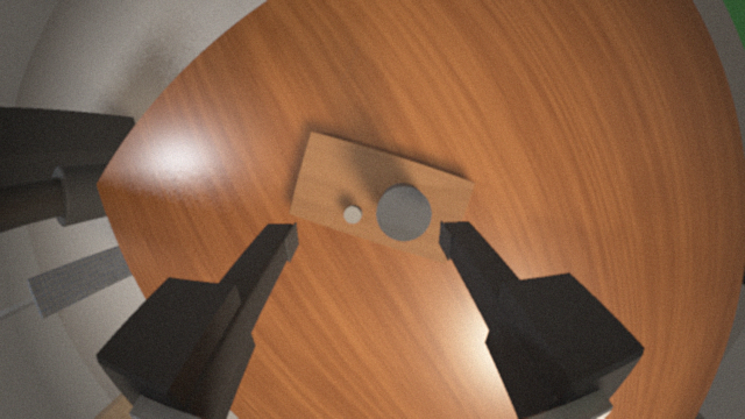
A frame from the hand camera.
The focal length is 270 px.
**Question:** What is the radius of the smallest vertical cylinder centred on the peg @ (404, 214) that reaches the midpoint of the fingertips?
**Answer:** 0.017 meters.

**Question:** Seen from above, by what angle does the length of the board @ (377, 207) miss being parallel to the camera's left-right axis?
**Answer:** 17 deg.

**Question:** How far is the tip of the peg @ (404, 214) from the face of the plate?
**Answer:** 0.033 meters.

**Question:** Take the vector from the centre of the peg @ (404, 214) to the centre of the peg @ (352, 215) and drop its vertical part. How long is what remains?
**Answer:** 0.031 meters.

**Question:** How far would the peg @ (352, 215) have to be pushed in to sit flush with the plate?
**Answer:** 0.008 meters.

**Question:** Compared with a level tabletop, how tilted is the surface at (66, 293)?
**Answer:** 90 deg.

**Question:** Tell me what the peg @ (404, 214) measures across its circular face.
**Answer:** 0.029 meters.

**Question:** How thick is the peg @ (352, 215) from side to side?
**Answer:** 0.011 meters.

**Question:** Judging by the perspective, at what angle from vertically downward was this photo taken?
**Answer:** 10 deg.

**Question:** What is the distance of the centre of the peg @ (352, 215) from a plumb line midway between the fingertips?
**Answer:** 0.015 meters.

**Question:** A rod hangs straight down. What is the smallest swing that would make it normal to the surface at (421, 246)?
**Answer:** 0 deg.

